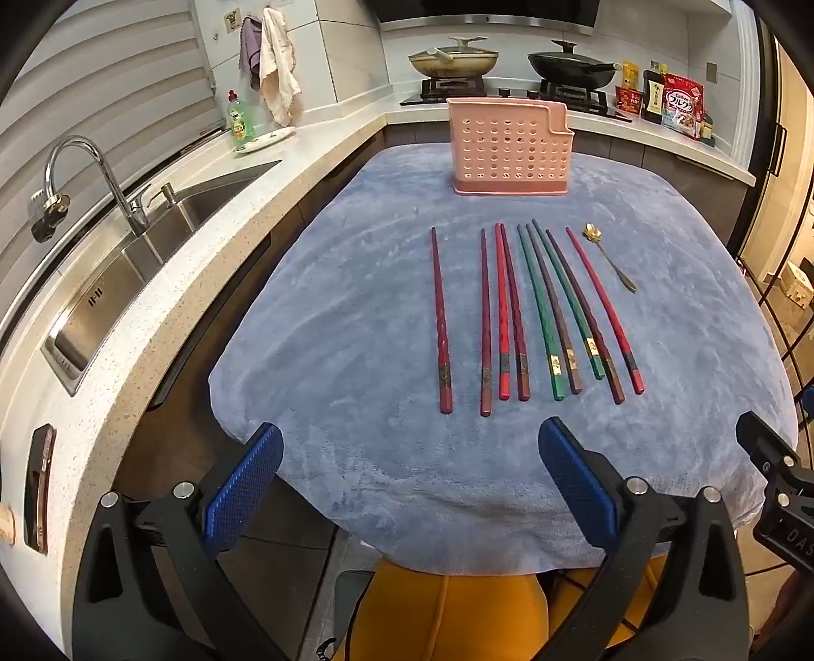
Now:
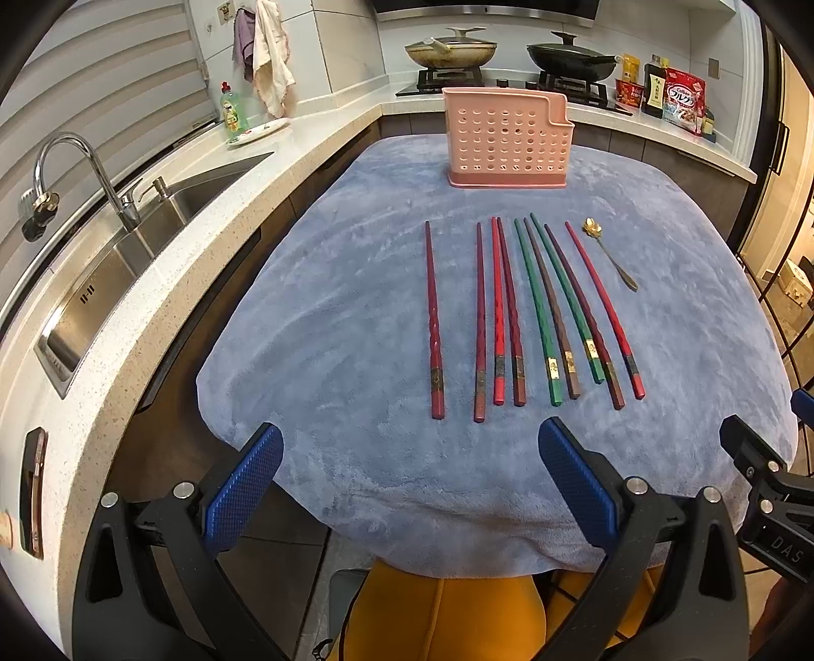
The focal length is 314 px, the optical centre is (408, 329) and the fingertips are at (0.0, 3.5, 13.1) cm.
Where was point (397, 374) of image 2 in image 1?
[407, 371]
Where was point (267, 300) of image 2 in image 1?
[280, 302]
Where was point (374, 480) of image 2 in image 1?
[385, 472]
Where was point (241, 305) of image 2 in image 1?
[254, 308]
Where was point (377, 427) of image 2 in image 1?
[388, 422]
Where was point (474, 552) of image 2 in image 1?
[480, 546]
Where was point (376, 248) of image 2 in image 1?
[384, 254]
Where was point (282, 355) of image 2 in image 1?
[295, 354]
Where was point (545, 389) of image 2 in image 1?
[548, 385]
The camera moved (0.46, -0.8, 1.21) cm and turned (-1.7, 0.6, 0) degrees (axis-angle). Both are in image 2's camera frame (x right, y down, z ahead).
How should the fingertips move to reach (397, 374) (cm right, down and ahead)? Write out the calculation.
In image 1: (407, 371)
Lens distortion: small
With the camera's turn undone = (407, 371) rotated by (1.7, -0.6, 0) degrees = (404, 362)
Shift in y = 362 - 374 = -12 px
Pixels from centre = 362 - 329 = 33 px
Depth = (focal length × move down - pixels from centre × move ahead) / shift = (314 × (-0.8) - 33 × 1.21) / (-12) = (-251.2 - 39.93) / (-12) = -291.13 / (-12) = 24.3 cm
Right of the camera = (x - centre x) × depth / focal length = (397 - 408) × 24.3 / 314 = -0.9 cm
Down from the camera = (y - centre y) × depth / focal length = (374 - 329) × 24.3 / 314 = 3.5 cm
From the fingertips = (right, down, depth) - fingertips = (-0.9, 3.5, 24.3) - (0.0, 3.5, 13.1) = (-0.9, 0.0, 11.2) cm
If I closed now, would that point be between the fingertips? no
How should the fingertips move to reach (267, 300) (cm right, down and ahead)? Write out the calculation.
In image 1: (280, 302)
Lens distortion: small
With the camera's turn undone = (280, 302) rotated by (1.7, -0.6, 0) degrees = (276, 292)
Shift in x = 276 - 267 = 9 px, too small to triangulate
Estimated depth ≈ 31.2 cm
Right of the camera ≈ -15.1 cm
Down from the camera ≈ -3.1 cm
From the fingertips = (right, down, depth) - fingertips = (-15.1, -3.1, 31.2) - (0.0, 3.5, 13.1) = (-15.1, -6.6, 18.1) cm
If I closed now, would that point be between the fingertips? no
